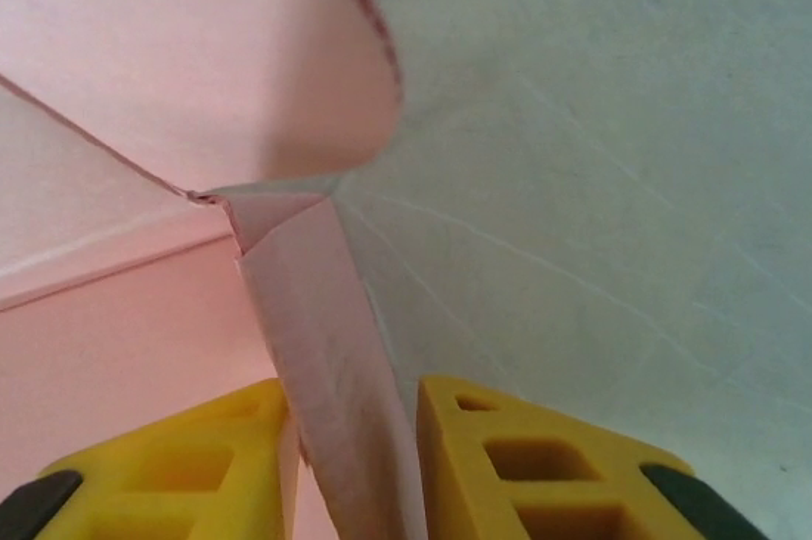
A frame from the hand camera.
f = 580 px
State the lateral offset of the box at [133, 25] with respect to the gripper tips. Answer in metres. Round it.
Left by 0.04 meters
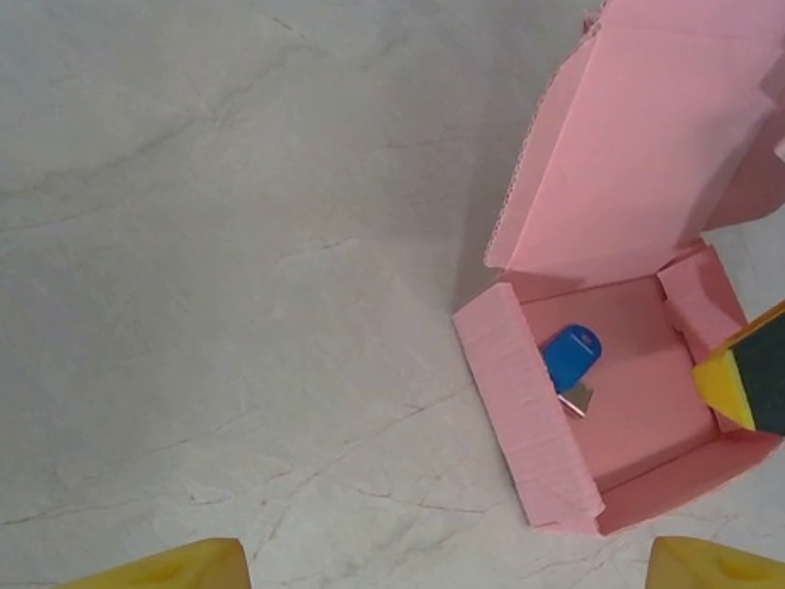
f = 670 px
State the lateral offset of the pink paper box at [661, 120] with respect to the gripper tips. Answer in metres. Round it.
Right by 0.09 meters
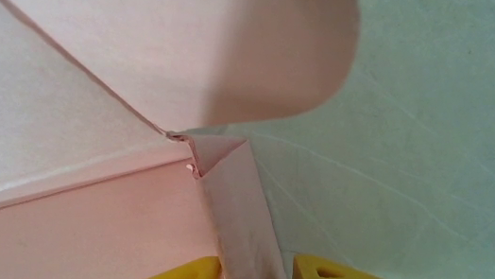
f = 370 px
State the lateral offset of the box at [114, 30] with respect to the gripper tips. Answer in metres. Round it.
Left by 0.04 meters
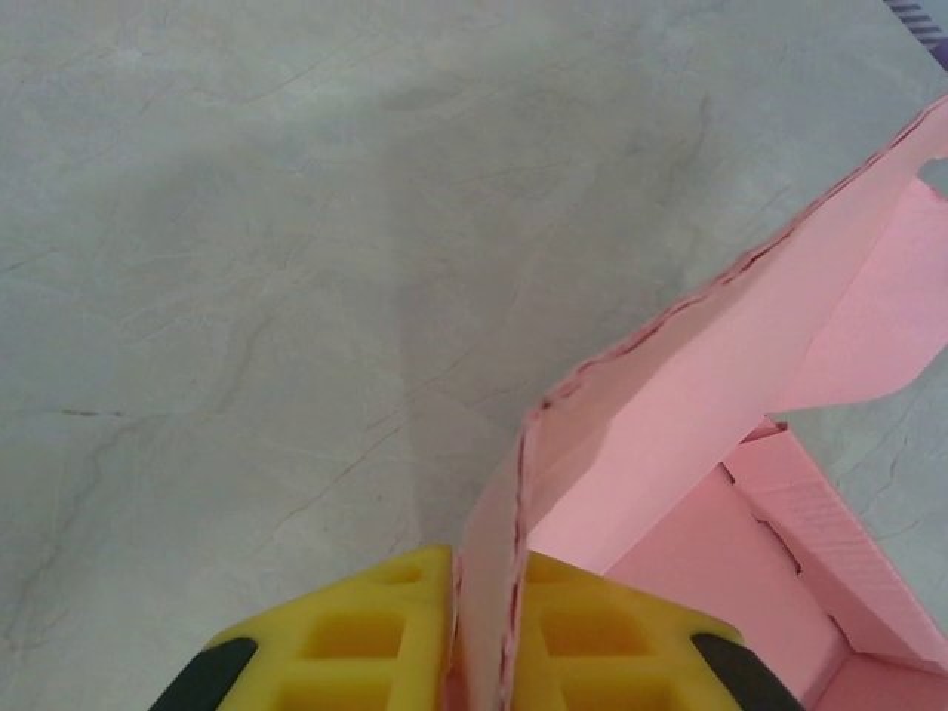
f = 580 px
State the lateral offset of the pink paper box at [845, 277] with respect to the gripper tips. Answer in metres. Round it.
Right by 0.10 meters
